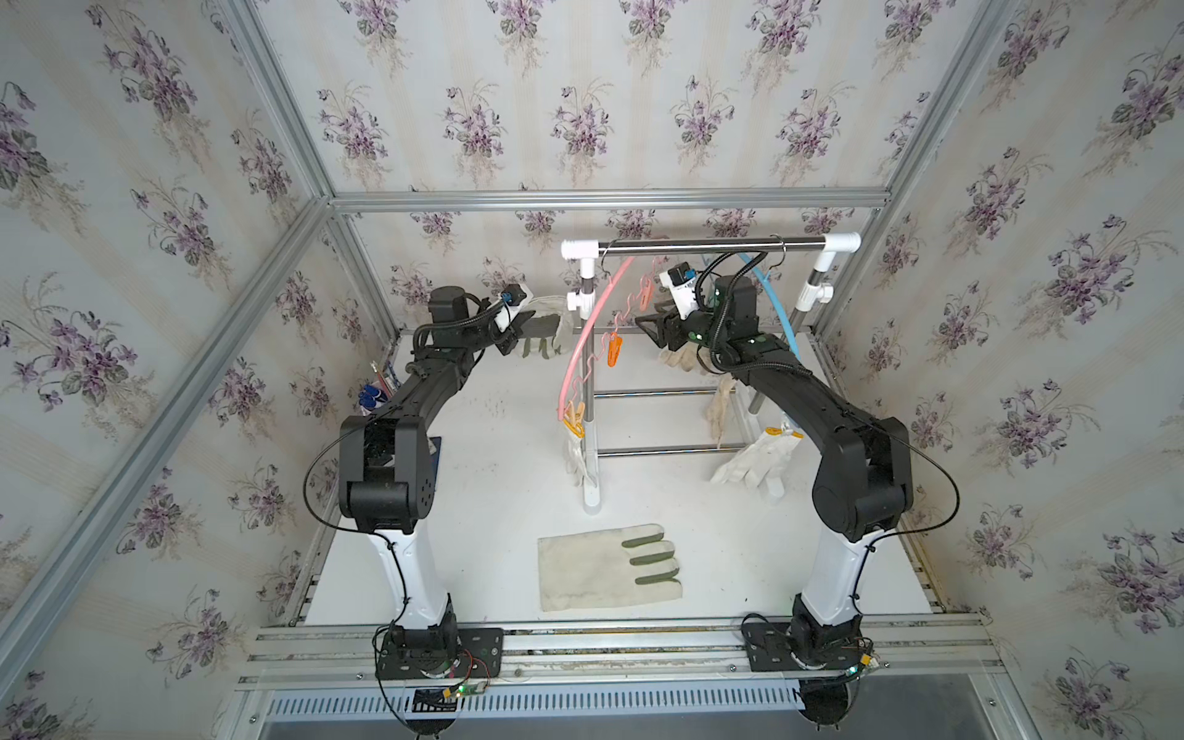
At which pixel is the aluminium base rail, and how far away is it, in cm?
(928, 673), 74.8 cm
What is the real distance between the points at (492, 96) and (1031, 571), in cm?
120.8
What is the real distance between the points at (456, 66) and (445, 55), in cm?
2.3
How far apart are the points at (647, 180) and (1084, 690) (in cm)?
108.8
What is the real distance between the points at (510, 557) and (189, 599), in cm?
50.8
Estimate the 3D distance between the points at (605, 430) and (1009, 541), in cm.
72.1
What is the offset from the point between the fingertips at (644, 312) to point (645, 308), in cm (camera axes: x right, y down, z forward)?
0.4, -1.1, 1.6
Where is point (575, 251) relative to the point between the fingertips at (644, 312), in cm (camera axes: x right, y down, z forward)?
-12.4, -5.8, -23.1
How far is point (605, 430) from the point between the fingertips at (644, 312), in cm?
28.4
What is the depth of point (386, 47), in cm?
77.7
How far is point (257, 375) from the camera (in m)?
0.784
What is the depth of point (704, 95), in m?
0.850
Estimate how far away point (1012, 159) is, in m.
0.729
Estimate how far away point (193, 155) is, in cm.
65.6
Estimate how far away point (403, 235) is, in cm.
105.4
